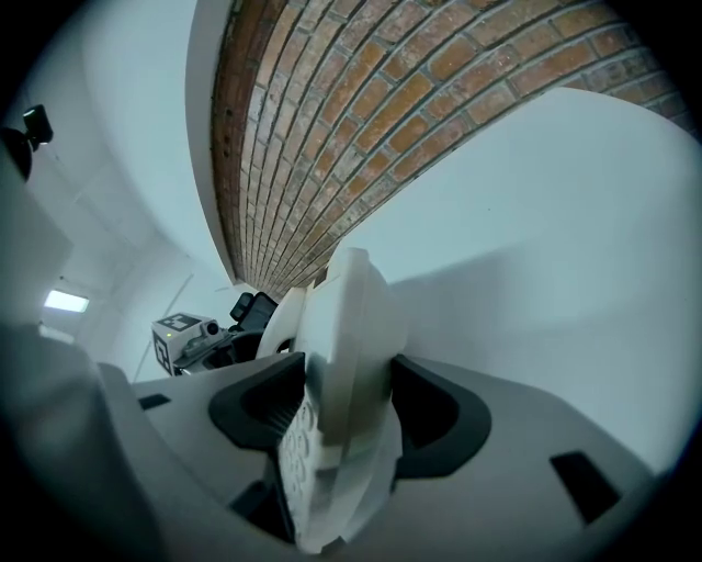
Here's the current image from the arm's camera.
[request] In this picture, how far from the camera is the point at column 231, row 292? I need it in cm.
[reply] ~225.4 cm
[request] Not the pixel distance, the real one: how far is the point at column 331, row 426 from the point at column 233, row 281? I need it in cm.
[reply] ~265.8 cm
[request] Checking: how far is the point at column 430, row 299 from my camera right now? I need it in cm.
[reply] ~20.5 cm
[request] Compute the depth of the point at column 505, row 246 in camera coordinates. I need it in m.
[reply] ~0.136 m
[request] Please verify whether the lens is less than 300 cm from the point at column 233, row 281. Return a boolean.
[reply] true
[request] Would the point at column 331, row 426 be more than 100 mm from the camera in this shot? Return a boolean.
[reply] false
